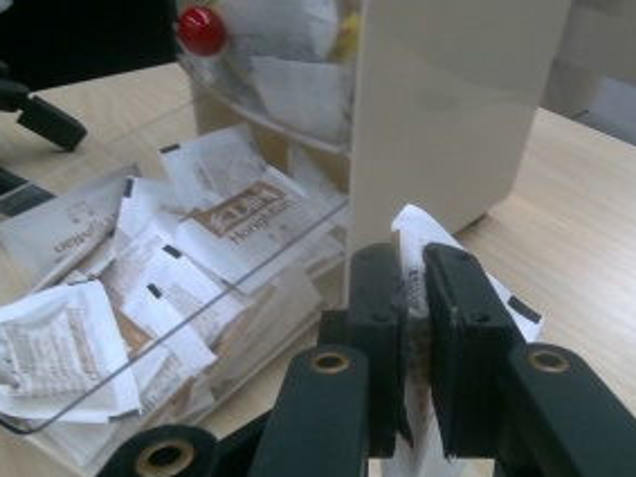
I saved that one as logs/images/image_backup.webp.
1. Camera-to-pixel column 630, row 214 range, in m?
0.33 m.
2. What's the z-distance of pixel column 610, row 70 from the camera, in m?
1.28 m.
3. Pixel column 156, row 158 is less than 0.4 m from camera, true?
Yep.
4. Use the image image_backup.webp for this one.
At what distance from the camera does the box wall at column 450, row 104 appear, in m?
0.21 m.
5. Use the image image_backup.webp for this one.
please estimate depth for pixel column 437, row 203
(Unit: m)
0.25 m.
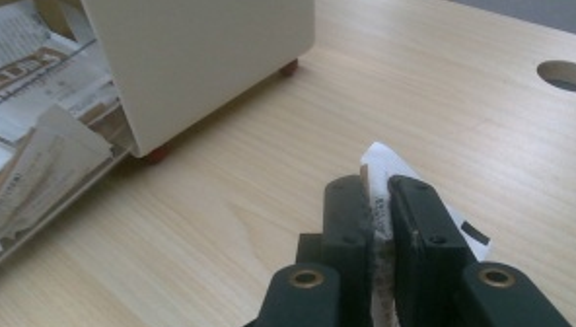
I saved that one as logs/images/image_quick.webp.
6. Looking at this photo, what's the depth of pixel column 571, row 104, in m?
0.28 m.
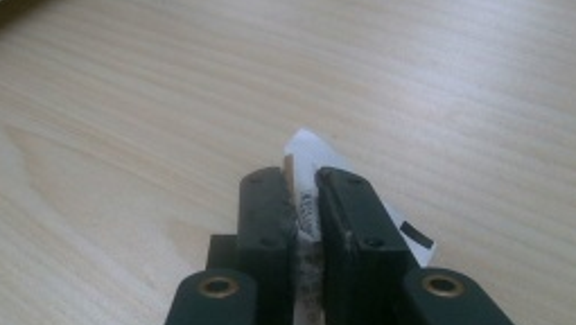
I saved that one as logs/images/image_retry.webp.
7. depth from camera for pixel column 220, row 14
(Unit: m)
0.25 m.
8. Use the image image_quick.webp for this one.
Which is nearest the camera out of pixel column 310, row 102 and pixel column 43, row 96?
Pixel column 43, row 96.
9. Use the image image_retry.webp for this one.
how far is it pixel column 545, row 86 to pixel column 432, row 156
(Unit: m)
0.07 m.
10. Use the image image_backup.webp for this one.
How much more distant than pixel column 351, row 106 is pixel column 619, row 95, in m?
1.16 m.
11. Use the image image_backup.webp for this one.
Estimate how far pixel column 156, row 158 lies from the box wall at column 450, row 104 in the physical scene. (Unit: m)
0.15 m.
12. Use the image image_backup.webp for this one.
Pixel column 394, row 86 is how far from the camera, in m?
0.18 m.
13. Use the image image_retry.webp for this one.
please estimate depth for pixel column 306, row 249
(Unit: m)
0.09 m.
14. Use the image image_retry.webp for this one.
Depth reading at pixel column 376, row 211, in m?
0.09 m.
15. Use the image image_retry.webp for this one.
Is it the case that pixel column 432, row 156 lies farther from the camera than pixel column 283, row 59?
Nope.
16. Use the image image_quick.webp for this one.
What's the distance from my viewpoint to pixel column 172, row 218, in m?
0.22 m.
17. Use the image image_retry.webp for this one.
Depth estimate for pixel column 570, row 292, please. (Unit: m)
0.15 m.
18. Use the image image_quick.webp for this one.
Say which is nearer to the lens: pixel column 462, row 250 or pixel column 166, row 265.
Pixel column 462, row 250.
